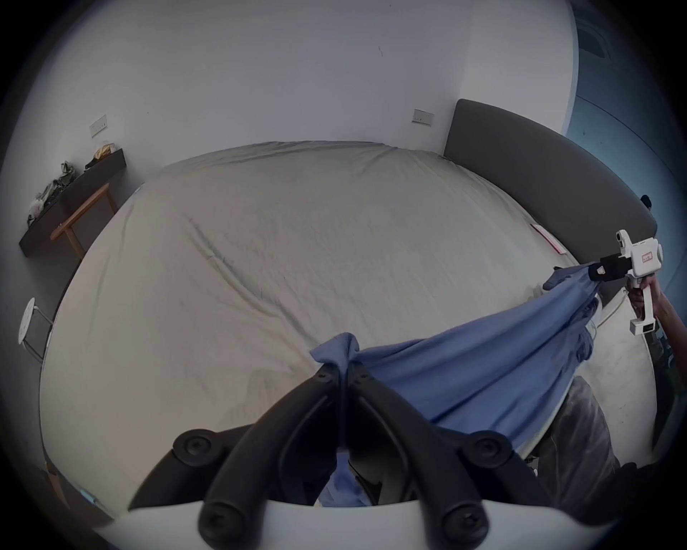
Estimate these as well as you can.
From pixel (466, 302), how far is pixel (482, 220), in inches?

17.1 in

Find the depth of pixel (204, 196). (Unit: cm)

Roughly 50.9 cm from the viewpoint.

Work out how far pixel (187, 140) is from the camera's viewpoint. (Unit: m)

About 0.771 m from the camera.

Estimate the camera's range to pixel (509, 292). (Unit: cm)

Depth: 36.1 cm.

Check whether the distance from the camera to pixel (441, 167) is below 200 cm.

Yes

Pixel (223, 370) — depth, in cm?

I'd estimate 21.2 cm.

